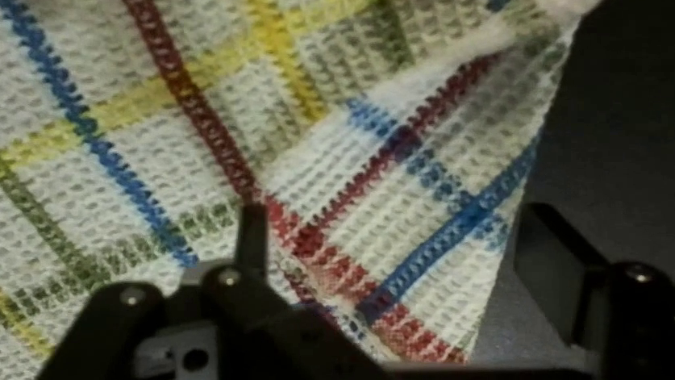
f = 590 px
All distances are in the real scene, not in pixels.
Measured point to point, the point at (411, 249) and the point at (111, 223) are 3in apart.
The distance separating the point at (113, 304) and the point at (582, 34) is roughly 5in.
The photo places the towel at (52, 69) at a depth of 5in.
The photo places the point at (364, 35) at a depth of 6in.
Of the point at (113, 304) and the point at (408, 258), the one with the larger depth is the point at (408, 258).
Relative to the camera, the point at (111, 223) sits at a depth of 6in.
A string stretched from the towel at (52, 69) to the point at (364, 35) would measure 3in.
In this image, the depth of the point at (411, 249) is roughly 7in.
